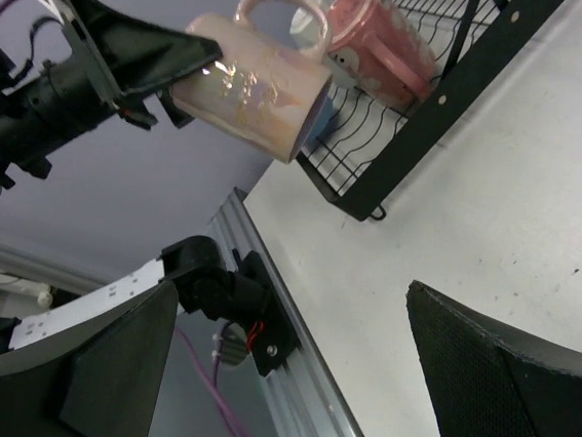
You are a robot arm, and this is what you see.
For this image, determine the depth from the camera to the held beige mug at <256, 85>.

Approximately 30.6 cm.

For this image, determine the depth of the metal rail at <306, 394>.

Approximately 43.5 cm.

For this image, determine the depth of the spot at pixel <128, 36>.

Approximately 29.5 cm.

